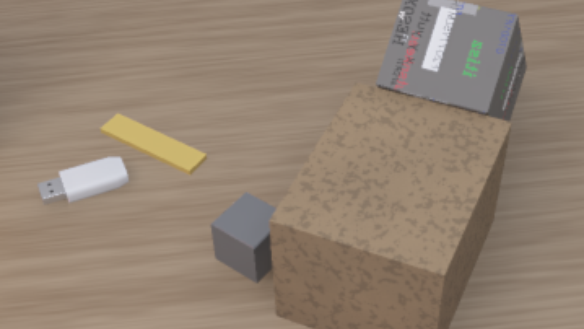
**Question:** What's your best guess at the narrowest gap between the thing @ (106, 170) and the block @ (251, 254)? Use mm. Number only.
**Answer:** 68

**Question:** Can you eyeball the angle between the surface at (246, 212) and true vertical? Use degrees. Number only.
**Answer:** 90

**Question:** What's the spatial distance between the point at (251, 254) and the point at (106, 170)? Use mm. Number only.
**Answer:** 102

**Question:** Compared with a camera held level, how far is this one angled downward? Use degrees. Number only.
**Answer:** 44

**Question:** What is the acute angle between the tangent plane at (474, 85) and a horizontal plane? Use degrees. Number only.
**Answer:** 39

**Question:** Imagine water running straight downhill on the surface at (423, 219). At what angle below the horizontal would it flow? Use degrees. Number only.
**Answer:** 0

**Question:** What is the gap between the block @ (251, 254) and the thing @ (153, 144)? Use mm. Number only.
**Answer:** 49

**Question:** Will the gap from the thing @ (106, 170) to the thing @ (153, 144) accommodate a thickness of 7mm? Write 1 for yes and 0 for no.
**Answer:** 1

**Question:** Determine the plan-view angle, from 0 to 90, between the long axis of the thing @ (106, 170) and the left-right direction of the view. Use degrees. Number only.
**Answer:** 22

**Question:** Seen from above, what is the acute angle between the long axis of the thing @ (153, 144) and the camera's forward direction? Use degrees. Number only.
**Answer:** 54

